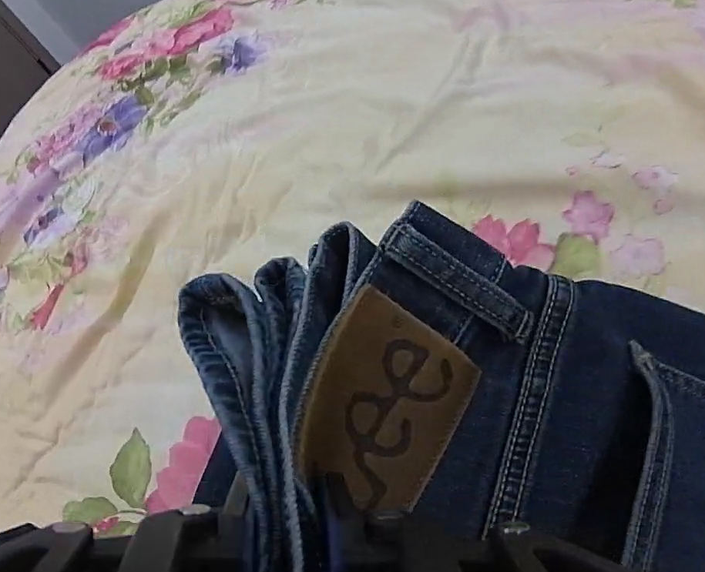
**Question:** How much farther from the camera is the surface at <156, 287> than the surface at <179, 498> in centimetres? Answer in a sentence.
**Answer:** Compared with the surface at <179, 498>, the surface at <156, 287> is farther from the lens by 10.9cm.

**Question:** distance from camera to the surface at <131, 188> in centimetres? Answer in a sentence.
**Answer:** The estimated depth of the surface at <131, 188> from the camera is 51.2cm.

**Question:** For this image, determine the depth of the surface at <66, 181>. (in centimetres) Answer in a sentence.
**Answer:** Judging by eye, the surface at <66, 181> is 61.5cm from the camera.

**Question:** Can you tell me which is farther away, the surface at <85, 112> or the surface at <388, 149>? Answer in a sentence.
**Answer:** Of the surface at <85, 112> and the surface at <388, 149>, the one sitting further away is the surface at <85, 112>.

